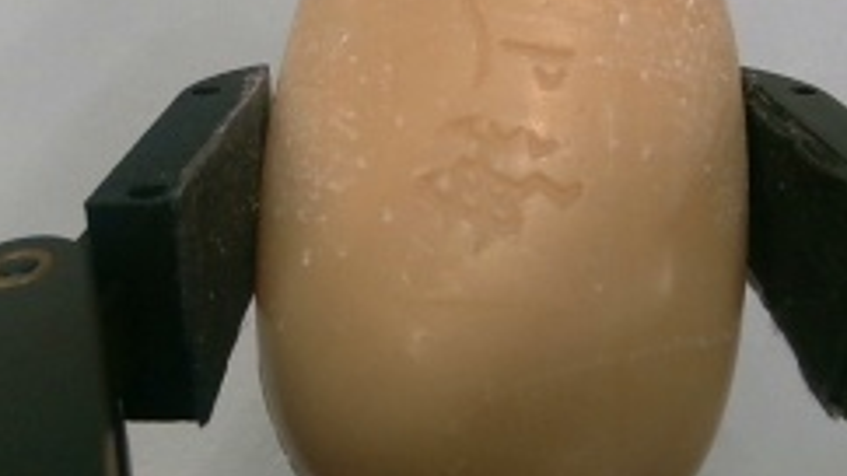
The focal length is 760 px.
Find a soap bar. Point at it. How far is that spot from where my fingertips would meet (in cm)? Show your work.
Where the fingertips would meet: pixel (481, 107), depth ≈ 10.8 cm
Soap bar: pixel (502, 246), depth ≈ 7.3 cm
Ahead = object depth - fingertip depth = 7.3 - 10.8 = -3.5 cm
Right of the fingertips ≈ 0.0 cm
Down from the fingertips ≈ 1.5 cm
Total distance = sqrt(ahead^2 + right^2 + down^2) = sqrt((-3.5)^2 + 0.0^2 + 1.5^2) = 3.8 cm
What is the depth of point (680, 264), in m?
0.078
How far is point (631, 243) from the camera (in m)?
0.076
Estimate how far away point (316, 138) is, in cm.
8.3
